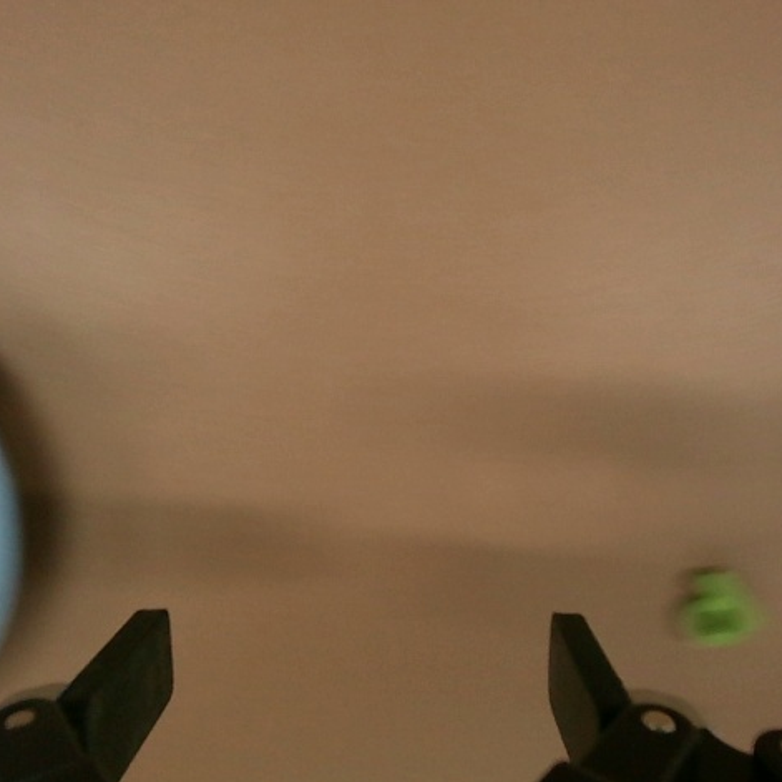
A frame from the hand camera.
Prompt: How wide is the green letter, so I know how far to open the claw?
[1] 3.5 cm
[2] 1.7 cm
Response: 1

